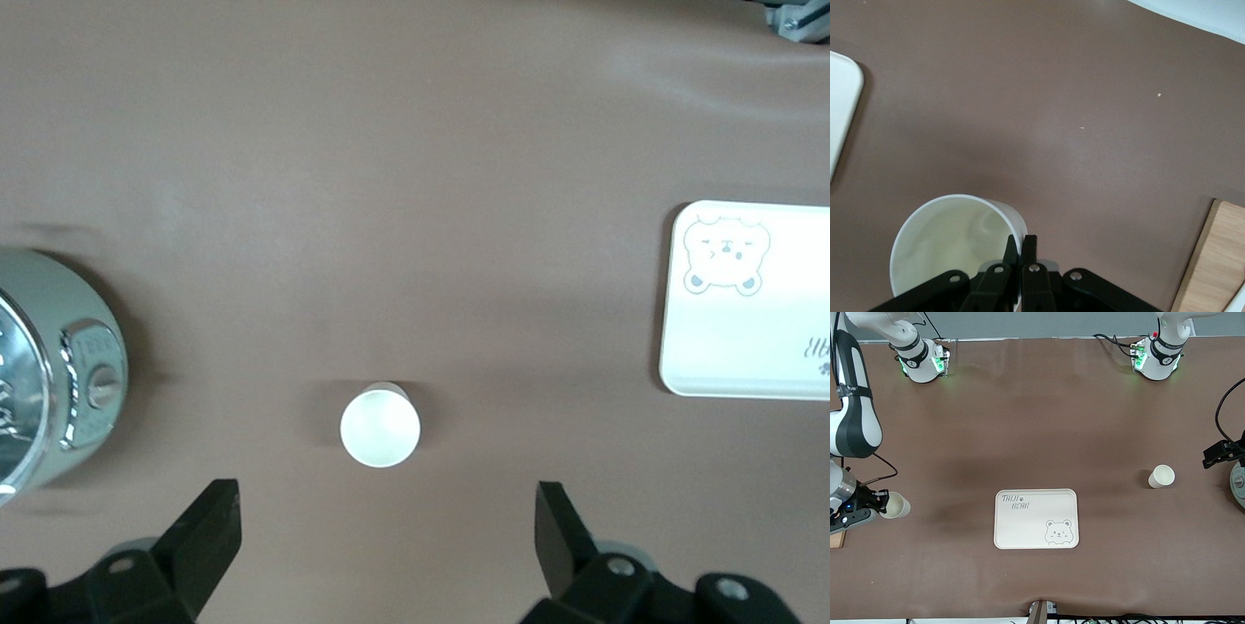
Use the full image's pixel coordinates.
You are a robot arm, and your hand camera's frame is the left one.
Measure the sideways offset of the steel pot at pixel (52, 378) from the jaws. In centimetres, please.
Answer:
left 30.2
If the end effector travels 11 centimetres straight along where it's pointed, does it stop short of the steel pot at pixel (52, 378)?
Answer:
Yes
